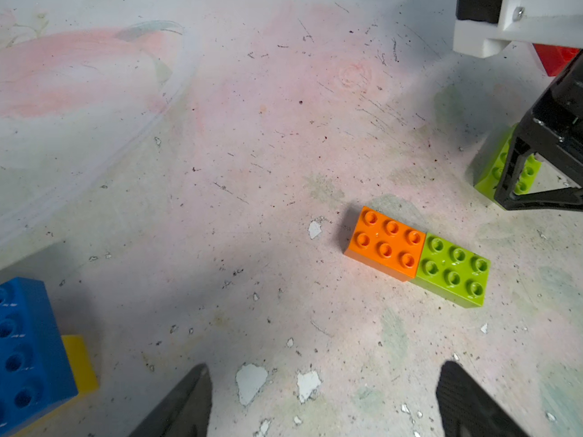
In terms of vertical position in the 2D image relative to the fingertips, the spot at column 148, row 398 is further down.
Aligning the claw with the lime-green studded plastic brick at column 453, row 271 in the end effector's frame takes 8.4 centimeters to the right and 4.4 centimeters down.
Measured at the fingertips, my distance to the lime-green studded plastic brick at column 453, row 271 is 13.4 centimeters.
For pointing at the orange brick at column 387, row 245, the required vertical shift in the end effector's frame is down.
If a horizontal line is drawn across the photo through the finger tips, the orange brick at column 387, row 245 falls above it.
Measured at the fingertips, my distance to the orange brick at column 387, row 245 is 11.4 centimeters.
